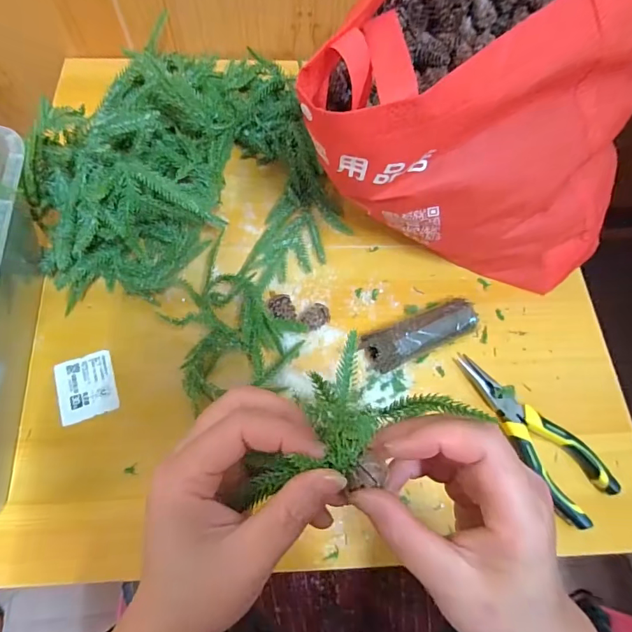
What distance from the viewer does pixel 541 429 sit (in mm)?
389

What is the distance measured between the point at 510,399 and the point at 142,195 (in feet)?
1.222

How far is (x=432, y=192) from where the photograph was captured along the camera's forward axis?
362 millimetres

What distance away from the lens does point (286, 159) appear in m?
0.484

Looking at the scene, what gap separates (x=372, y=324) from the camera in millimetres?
435

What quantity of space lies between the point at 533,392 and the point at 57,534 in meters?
0.437

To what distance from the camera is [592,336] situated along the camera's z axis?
438 mm

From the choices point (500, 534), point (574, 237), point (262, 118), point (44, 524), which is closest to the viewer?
point (500, 534)

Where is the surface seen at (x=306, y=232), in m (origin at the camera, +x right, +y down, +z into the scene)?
(-0.011, -0.089, 0.472)

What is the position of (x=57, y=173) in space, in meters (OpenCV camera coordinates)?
(-0.216, -0.119, 0.367)

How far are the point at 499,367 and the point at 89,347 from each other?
1.323 ft

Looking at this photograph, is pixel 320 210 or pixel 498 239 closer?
pixel 498 239

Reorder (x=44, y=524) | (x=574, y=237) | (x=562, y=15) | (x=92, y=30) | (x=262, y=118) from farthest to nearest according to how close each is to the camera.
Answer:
(x=92, y=30)
(x=262, y=118)
(x=574, y=237)
(x=44, y=524)
(x=562, y=15)

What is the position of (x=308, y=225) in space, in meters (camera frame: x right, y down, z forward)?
(-0.008, -0.098, 0.477)

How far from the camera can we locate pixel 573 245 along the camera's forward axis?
1.414 ft

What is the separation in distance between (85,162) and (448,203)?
305mm

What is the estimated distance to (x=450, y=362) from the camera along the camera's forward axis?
0.422 meters

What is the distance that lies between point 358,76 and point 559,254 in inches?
10.81

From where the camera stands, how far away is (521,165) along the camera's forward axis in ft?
1.188

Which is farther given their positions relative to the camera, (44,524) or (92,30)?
(92,30)

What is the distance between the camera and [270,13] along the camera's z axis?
0.552m

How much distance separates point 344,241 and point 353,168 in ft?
0.501

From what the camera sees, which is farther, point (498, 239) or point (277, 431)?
point (498, 239)
